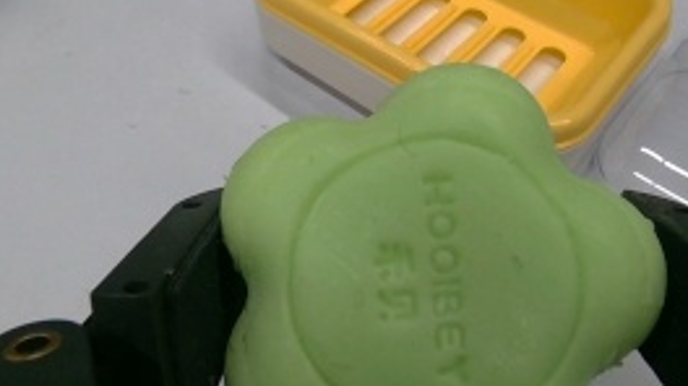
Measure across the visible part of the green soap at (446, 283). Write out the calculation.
Real size ≈ 5.7 cm
Opposite edges: (224, 223), (641, 336)
Apparent size = √((641 − 224)² + (336 − 223)²) = 432 px
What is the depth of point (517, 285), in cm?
6.8
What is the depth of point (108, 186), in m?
0.190
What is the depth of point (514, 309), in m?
0.067
